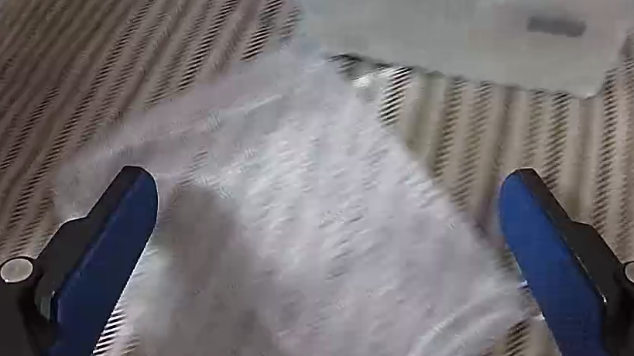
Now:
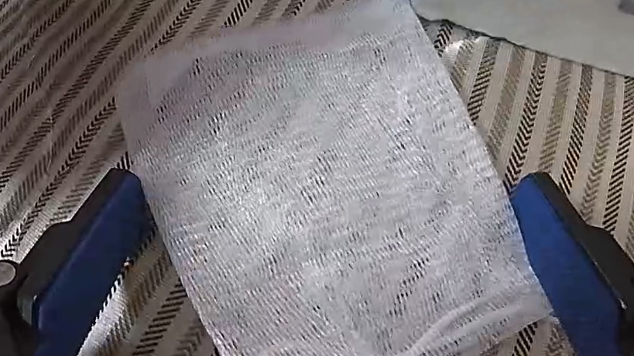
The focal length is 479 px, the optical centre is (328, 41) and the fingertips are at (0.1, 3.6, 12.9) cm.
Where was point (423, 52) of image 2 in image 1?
[343, 91]
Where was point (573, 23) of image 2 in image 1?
[482, 47]
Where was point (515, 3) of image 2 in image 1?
[415, 33]
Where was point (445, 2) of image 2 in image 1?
[344, 37]
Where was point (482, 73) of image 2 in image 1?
[389, 107]
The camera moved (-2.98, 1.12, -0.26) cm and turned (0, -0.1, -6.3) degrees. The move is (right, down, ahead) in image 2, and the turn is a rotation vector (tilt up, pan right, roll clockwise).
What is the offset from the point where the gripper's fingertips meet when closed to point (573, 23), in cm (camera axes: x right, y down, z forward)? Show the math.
Same point in image 1: (482, 47)
Lens distortion: too large to triangulate
Depth ≈ 12.6 cm
Right of the camera ≈ 7.1 cm
Down from the camera ≈ -0.5 cm
Offset = (right, down, depth) − fingertips = (7.1, -0.5, 12.6) − (0.1, 3.6, 12.9) = (7.0, -4.1, -0.3) cm
Between the fingers? no
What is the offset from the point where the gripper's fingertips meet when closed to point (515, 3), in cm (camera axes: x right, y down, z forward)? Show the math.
Same point in image 1: (415, 33)
Lens distortion: too large to triangulate
Depth ≈ 12.9 cm
Right of the camera ≈ 5.3 cm
Down from the camera ≈ -1.1 cm
Offset = (right, down, depth) − fingertips = (5.3, -1.1, 12.9) − (0.1, 3.6, 12.9) = (5.2, -4.7, 0.0) cm
Between the fingers? no
